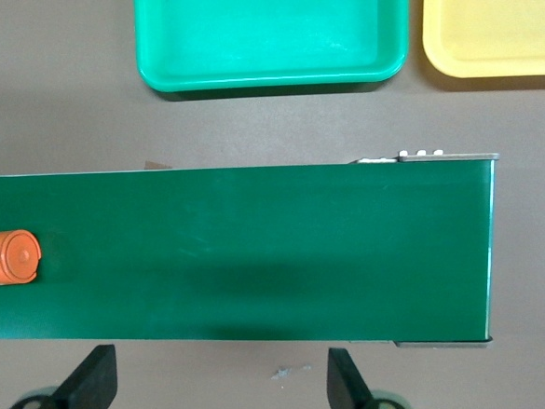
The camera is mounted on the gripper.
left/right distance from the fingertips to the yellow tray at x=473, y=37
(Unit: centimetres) Right by 22.6 centimeters
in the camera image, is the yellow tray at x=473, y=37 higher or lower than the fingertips Higher
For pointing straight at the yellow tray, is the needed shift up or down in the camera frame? Up
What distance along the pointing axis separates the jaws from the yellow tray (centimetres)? 20.0 centimeters
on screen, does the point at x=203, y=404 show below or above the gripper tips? Below
